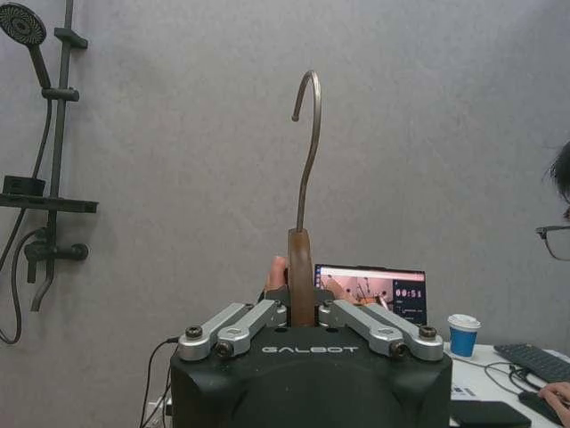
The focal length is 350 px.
> i need the depth for point 176,201
Reply in plain English.
It's 1191 mm away.
> how far away is point 476,78 from the camera in this shot
Reply in plain English.
1196 mm from the camera.
> Camera distance of point 34,284? Reply in plain English.
Estimated at 1183 mm.
> What's the range from the camera to point 340,28? Reply in plain English.
1188 mm from the camera.
> Point 366,106 — depth? Reply in plain English.
The depth is 1193 mm.
> If you stretched a string from point 340,28 straight to point 103,314, how long would it be? Reply in plain English.
That's roughly 1276 mm.
